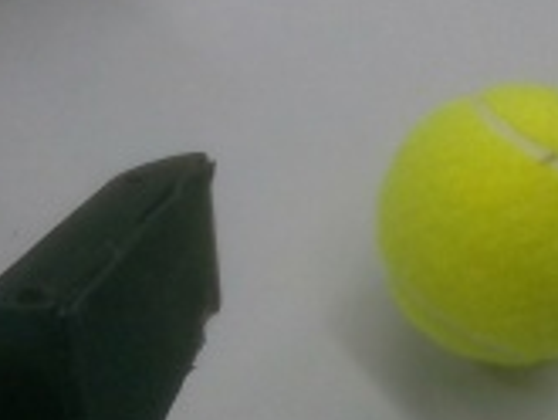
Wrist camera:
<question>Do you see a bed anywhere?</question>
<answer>No</answer>
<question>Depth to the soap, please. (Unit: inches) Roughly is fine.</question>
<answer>Not in the image</answer>
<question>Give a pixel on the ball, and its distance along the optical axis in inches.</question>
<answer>(515, 228), 6 in</answer>
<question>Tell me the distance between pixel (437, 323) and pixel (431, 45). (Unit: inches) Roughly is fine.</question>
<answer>Approx. 6 in</answer>
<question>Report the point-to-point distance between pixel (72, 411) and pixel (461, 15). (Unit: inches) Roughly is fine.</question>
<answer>Approx. 10 in</answer>
